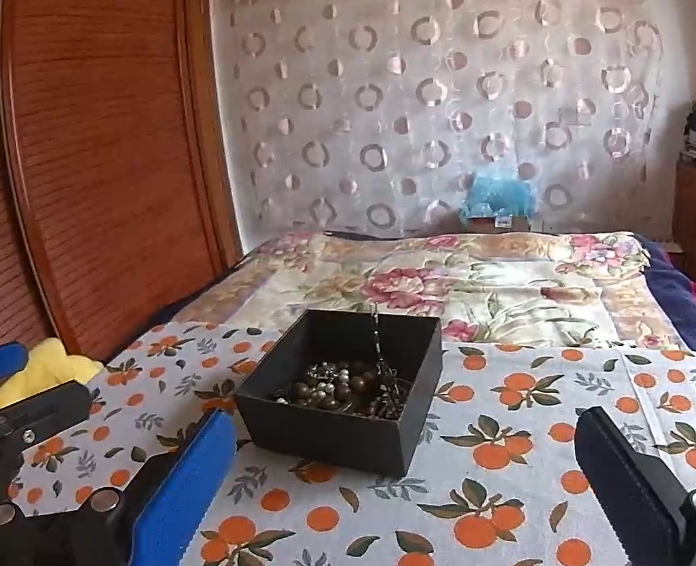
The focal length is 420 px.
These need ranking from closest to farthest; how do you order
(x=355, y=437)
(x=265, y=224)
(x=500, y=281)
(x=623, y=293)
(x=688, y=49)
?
1. (x=355, y=437)
2. (x=623, y=293)
3. (x=500, y=281)
4. (x=688, y=49)
5. (x=265, y=224)

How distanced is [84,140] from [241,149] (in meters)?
1.486

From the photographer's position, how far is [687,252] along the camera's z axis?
5.107ft

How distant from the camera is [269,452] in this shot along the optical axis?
0.310 metres

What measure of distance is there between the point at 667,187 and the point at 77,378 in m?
2.458

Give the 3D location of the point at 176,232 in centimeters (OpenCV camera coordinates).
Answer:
(-56.7, -16.8, 129.6)

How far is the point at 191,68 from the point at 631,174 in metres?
2.028

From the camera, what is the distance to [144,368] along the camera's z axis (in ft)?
1.479

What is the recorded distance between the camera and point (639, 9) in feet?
4.447

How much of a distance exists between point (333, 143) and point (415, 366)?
1.987 meters

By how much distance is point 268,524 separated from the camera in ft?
0.806

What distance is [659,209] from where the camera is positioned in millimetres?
1718

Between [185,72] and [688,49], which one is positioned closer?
[185,72]

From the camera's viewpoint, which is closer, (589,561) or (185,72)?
(589,561)

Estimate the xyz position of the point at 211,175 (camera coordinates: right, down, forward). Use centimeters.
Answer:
(-50.4, -38.7, 143.8)

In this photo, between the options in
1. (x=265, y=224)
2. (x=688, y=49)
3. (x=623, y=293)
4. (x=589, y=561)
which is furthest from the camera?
(x=265, y=224)

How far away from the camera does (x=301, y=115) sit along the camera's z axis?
7.043 feet

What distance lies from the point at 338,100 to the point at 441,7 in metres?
0.726

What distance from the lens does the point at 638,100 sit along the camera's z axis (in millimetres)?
1550

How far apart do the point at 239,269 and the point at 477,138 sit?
4.373 feet

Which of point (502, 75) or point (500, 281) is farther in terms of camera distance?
point (502, 75)

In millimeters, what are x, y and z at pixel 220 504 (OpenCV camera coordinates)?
(-98, 159, 266)

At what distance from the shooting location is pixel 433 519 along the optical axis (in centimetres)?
23.1
